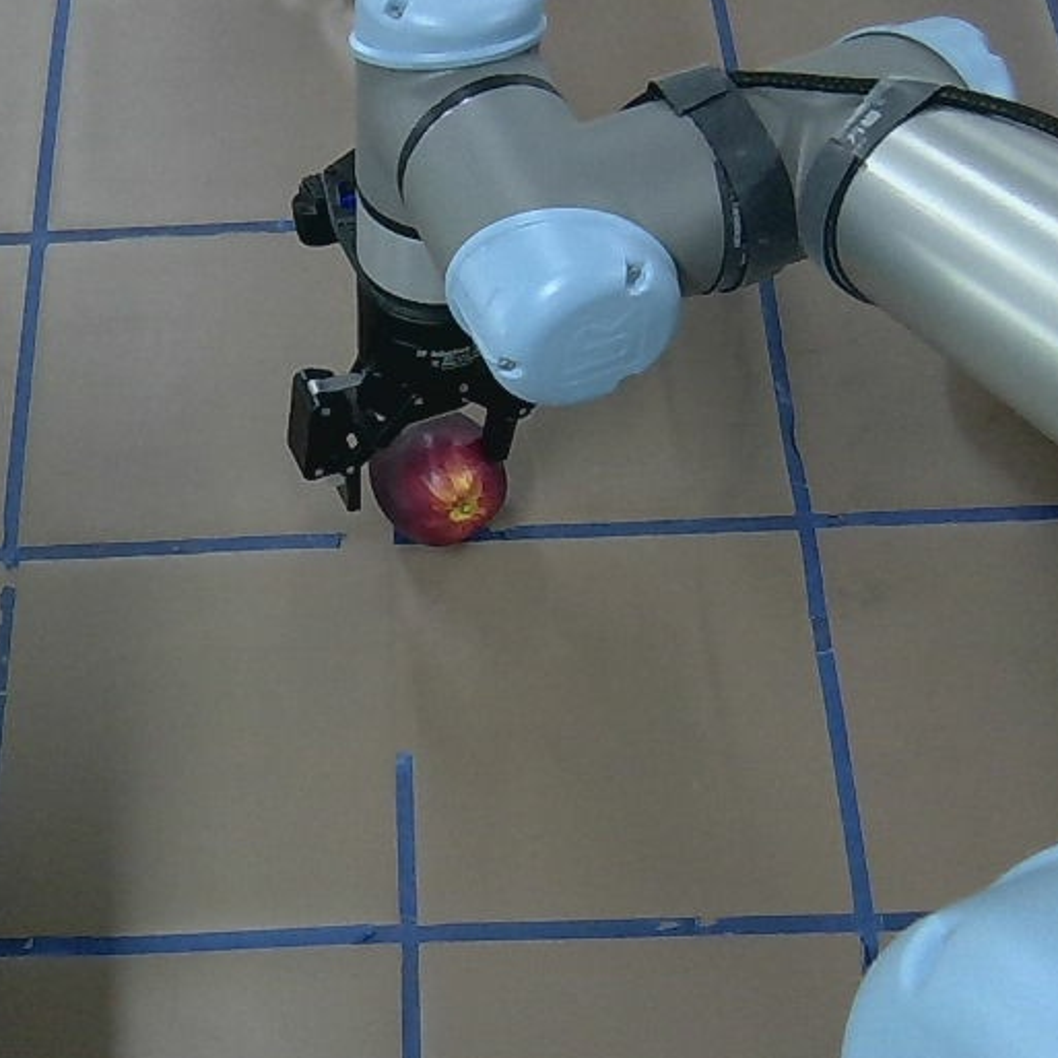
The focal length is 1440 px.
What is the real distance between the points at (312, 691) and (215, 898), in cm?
13.0
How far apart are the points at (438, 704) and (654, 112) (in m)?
0.40
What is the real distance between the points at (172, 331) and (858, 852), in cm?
53.2
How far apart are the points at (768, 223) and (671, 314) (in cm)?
5.1
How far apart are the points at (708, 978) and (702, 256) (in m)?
0.41
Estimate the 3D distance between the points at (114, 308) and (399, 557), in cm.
26.9
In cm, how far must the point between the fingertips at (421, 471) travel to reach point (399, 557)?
7.2
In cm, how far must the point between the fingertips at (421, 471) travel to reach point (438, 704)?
13.6
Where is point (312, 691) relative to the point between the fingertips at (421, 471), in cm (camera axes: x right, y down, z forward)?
-6.3, 12.8, 1.8
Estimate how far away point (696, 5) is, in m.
1.04
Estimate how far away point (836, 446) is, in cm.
89.7
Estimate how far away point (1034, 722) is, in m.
0.81
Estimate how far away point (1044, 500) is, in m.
0.87
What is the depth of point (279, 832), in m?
0.81
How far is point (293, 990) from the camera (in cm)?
77.4
